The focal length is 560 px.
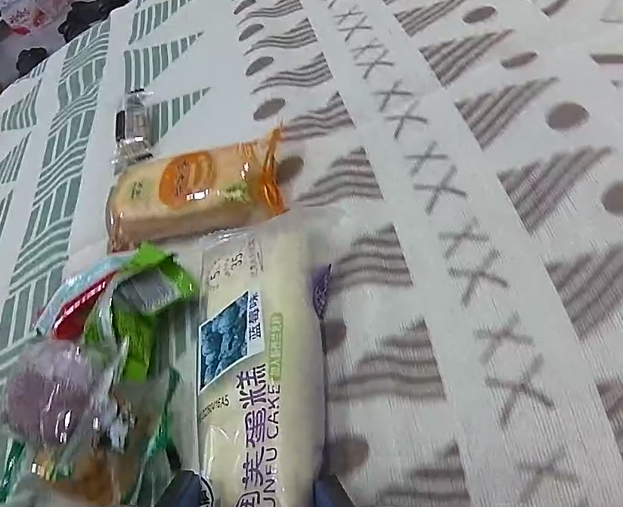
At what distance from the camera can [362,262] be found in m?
0.21

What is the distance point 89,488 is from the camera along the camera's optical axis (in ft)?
0.57

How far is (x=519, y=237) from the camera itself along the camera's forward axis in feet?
0.61

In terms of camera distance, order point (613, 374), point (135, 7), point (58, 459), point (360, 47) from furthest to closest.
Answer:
point (135, 7) > point (360, 47) > point (58, 459) > point (613, 374)

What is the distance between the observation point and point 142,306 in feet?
0.70

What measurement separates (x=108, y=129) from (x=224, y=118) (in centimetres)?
10.7

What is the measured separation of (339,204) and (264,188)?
0.108 feet

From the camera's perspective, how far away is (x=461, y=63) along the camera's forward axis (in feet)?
0.82

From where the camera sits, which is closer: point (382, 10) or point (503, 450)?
point (503, 450)

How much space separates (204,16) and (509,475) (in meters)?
0.38

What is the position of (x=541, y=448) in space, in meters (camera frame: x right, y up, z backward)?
(0.066, -0.052, -0.142)

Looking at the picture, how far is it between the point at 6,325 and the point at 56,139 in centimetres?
17.2

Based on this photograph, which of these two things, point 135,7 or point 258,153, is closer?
point 258,153

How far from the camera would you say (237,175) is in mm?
240

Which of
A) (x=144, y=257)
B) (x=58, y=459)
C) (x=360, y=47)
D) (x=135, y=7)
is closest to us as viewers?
(x=58, y=459)

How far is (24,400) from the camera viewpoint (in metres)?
0.18

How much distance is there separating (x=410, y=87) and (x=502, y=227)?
94 millimetres

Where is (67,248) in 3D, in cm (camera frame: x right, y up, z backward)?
(-13.6, 0.6, -29.7)

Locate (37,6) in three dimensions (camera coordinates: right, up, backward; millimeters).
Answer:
(-1160, 1146, -2120)

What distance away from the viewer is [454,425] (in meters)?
0.16

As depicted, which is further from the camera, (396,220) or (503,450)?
(396,220)

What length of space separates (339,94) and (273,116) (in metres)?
0.04

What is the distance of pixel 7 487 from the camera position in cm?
18.2
